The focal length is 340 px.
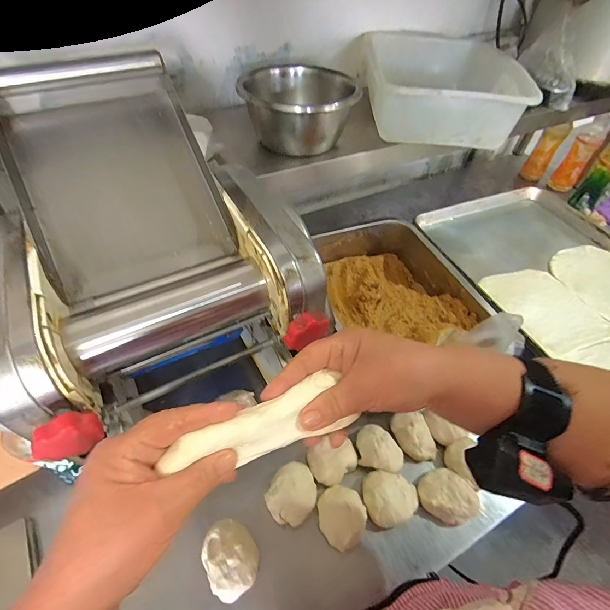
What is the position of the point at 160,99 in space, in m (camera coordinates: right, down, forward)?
(-0.175, -0.249, 0.418)

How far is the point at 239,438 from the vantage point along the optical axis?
0.236 m

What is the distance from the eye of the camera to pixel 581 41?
0.708m

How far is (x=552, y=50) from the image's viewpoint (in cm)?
71.0

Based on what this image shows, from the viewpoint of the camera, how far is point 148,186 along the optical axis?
39.6 cm

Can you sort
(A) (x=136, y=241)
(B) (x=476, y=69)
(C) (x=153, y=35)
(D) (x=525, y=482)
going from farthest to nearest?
(B) (x=476, y=69), (C) (x=153, y=35), (A) (x=136, y=241), (D) (x=525, y=482)

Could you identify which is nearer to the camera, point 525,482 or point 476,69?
point 525,482

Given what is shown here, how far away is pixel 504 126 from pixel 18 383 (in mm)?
709

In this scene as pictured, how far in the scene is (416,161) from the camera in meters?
1.102

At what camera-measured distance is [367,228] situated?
71.6cm

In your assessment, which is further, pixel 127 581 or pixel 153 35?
pixel 153 35

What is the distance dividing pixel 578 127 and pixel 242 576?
133.6cm

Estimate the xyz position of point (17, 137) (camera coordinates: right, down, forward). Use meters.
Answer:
(-0.309, -0.180, 0.371)

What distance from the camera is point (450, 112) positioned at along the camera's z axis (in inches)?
21.75

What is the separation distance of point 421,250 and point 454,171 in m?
0.693

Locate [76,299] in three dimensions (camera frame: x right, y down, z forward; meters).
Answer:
(-0.227, -0.006, 0.342)

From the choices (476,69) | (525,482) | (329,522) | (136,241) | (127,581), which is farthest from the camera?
(476,69)

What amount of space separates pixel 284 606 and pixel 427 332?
59.6 cm

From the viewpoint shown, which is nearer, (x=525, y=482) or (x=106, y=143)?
(x=525, y=482)

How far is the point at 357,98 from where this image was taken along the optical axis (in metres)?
0.533

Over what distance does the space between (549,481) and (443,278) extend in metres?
0.447

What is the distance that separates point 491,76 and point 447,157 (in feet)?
1.634

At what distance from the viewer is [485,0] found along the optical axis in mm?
835
